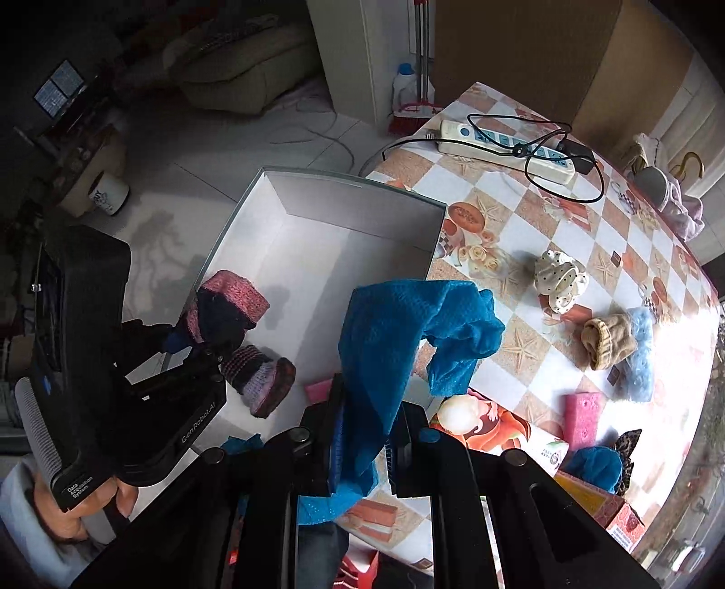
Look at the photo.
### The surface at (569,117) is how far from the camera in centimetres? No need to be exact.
52 cm.

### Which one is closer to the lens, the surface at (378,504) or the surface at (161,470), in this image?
The surface at (161,470).

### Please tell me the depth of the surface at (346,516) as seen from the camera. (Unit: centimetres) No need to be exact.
26 cm.

